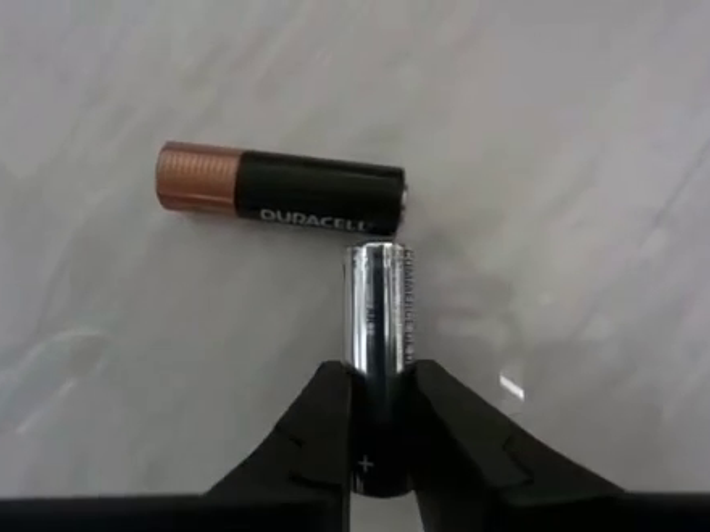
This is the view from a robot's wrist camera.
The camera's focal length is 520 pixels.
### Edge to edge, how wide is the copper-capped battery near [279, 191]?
1.4 cm.

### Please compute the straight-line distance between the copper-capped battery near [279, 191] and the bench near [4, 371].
7.8 cm.

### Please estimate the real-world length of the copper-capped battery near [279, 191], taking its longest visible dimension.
5.1 cm.

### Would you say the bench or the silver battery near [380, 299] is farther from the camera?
The bench.

